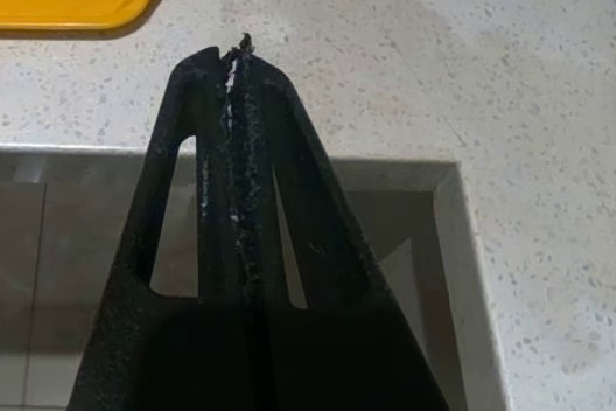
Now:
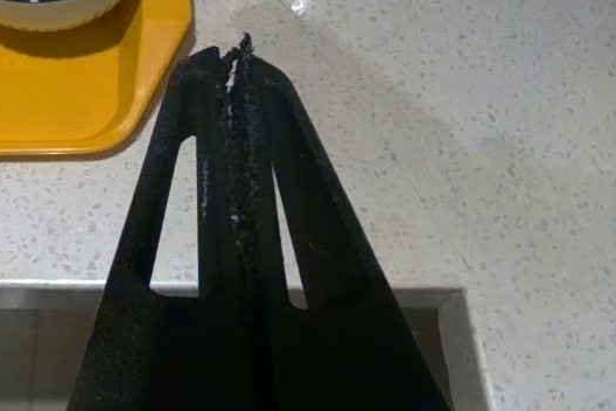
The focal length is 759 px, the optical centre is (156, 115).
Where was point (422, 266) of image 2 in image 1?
[419, 141]
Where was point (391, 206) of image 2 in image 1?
[389, 85]
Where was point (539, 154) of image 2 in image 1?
[533, 45]
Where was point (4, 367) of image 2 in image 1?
[2, 322]
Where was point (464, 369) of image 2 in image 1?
[456, 237]
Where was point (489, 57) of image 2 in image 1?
out of view
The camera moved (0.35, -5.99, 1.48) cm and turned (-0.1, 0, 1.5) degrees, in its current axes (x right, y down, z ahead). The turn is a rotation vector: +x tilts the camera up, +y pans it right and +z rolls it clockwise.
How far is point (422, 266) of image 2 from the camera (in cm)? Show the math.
Match in image 1: (419, 141)
Lens distortion: small
Without the rotation = (419, 141) rotated by (0.1, 0, -1.5) degrees = (420, 133)
Disparity in y = 133 - 266 = -133 px
Pixels from centre = 133 - 115 = 18 px
Depth = (focal length * move down - pixels from centre * move ahead) / disparity = (759 * (-5.99) - 18 * 1.48) / (-133) = (-4546.41 - 26.64) / (-133) = -4573.05 / (-133) = 34.4 cm
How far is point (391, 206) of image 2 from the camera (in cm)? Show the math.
Match in image 1: (389, 85)
Lens distortion: small
Without the rotation = (389, 85) rotated by (0.1, 0, -1.5) degrees = (388, 78)
Disparity in y = 78 - 206 = -128 px
Pixels from centre = 78 - 115 = -37 px
Depth = (focal length * move down - pixels from centre * move ahead) / disparity = (759 * (-5.99) - (-37) * 1.48) / (-128) = (-4546.41 - (-54.76)) / (-128) = -4491.65 / (-128) = 35.1 cm
